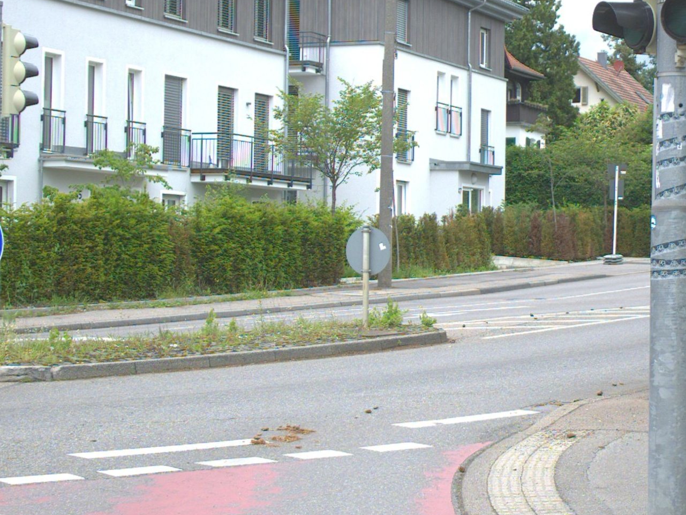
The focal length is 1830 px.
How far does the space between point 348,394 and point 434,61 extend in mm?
46218

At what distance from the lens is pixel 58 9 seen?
4272cm

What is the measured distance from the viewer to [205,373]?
59.6ft

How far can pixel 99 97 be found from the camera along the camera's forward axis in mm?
44360

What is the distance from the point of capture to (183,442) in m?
12.7

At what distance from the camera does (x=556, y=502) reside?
33.8ft

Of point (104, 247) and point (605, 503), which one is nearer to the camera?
point (605, 503)

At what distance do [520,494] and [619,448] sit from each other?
2.09 meters

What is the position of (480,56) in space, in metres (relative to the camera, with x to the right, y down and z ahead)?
(4.91, -7.16, 65.70)

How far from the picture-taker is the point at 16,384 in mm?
16759

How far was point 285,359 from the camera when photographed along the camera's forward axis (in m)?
19.2

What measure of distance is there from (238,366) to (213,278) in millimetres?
17645

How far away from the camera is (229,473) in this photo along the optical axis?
37.3 feet

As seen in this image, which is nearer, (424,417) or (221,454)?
(221,454)

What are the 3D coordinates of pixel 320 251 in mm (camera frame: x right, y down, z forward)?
(-480, -137, 39204)

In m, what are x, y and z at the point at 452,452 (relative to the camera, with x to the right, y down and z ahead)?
(0.74, 1.32, 12.45)

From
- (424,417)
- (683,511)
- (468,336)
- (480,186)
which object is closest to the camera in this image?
(683,511)

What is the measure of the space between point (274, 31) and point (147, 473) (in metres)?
42.5

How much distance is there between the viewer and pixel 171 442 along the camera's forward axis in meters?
12.7

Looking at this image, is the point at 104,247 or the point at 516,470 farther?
the point at 104,247

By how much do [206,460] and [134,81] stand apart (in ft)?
114

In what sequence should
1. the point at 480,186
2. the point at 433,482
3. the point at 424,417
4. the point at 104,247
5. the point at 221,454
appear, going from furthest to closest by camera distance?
the point at 480,186
the point at 104,247
the point at 424,417
the point at 221,454
the point at 433,482

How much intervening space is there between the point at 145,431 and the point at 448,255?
112 ft
